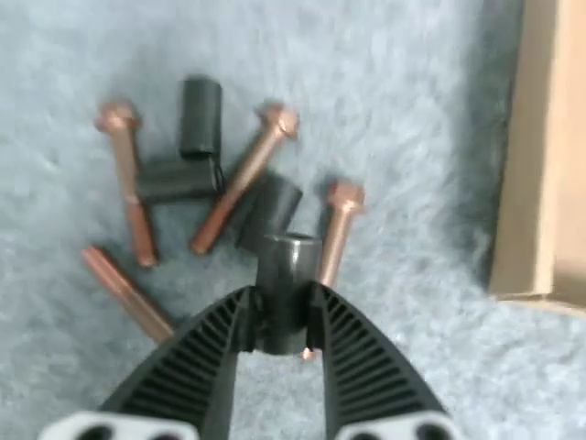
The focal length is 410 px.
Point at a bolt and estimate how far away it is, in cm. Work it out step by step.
Location: (346, 196)
Endpoints: (337, 272), (348, 180)
Apparent size = sqrt((348 - 337)^2 + (272 - 180)^2) = 93 px
Actual size ≈ 4.0 cm
Distance = focal length * actual size / apparent size = 410 * 4.0 / 93 = 17.6 cm
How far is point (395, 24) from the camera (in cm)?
19.6
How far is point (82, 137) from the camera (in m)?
0.198
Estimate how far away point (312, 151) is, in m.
0.189
